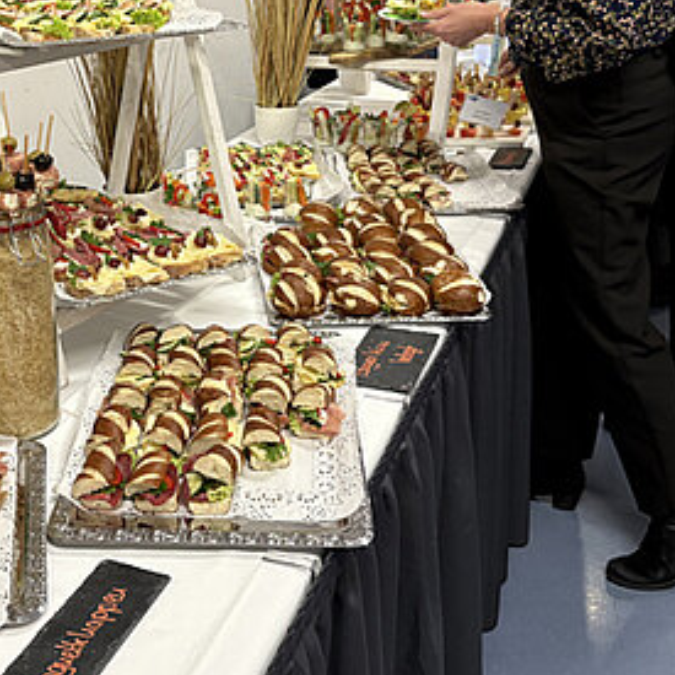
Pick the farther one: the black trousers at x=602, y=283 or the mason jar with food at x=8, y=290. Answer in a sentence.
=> That's the black trousers.
